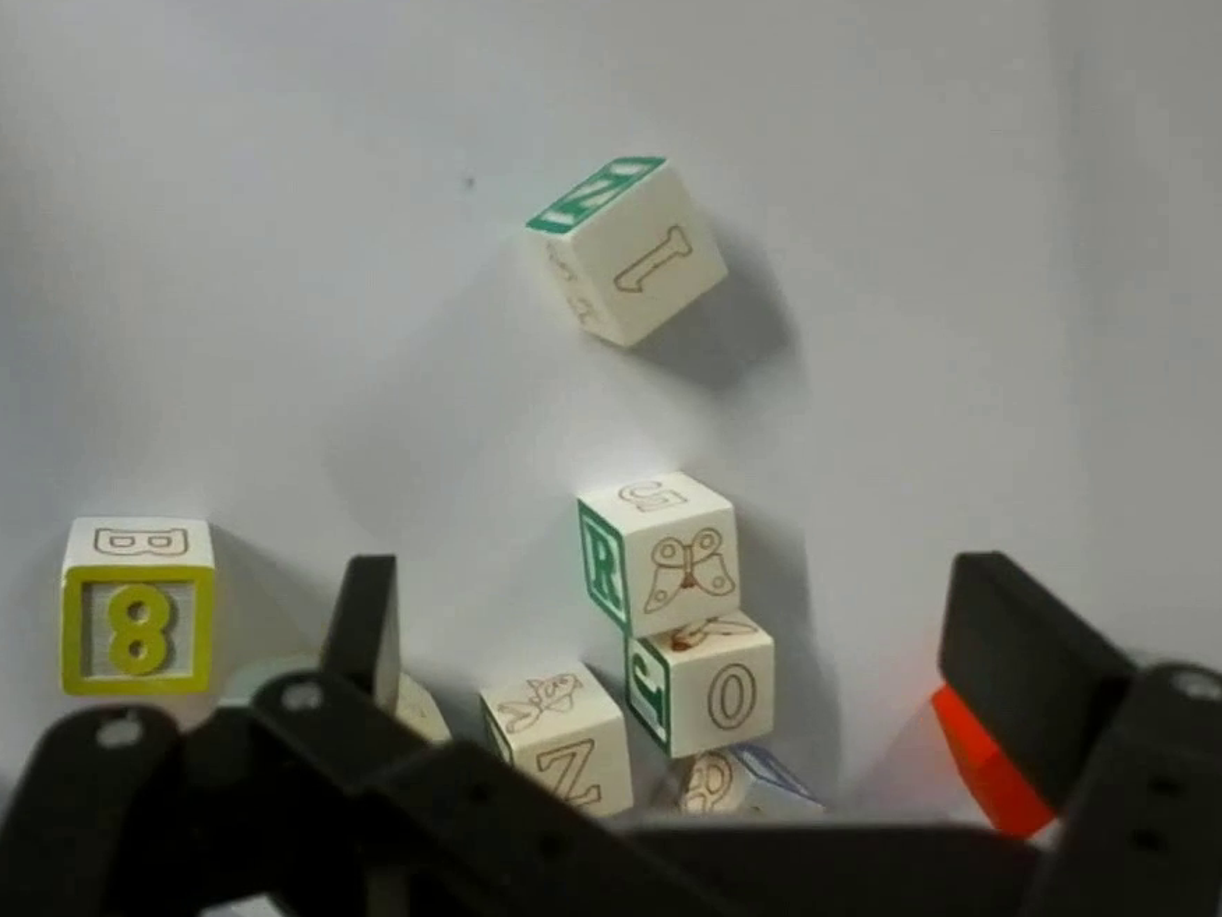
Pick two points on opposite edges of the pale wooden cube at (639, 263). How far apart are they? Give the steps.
Real size ~ 3.8 cm
Edge pixels: (580, 183), (675, 313)
Apparent size = sqrt((675 - 580)**2 + (313 - 183)**2) = 161 px
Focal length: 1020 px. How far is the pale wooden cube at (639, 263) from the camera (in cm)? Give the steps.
Depth = focal length * real size / apparent size = 1020 * 3.8 / 161 = 24.1 cm
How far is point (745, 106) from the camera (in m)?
0.255
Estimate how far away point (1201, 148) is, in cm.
29.8
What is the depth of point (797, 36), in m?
0.254
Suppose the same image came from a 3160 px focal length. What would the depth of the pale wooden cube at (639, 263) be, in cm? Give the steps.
Depth = focal length * real size / apparent size = 3160 * 3.8 / 161 = 74.6 cm
